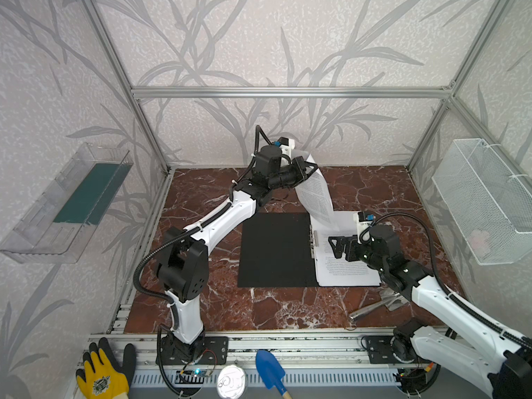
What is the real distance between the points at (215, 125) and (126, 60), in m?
0.37
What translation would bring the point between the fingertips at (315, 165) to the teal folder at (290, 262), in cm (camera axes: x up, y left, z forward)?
-33.9, 7.2, 12.1
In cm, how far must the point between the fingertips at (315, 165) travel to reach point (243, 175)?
24.5
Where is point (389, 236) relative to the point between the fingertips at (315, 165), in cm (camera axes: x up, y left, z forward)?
-18.7, -14.7, -19.4
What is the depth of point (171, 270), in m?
0.50
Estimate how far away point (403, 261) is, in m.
0.64
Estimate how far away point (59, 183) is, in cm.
67.0
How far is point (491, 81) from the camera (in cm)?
82.0
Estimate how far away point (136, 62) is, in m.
0.89
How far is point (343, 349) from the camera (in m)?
0.77
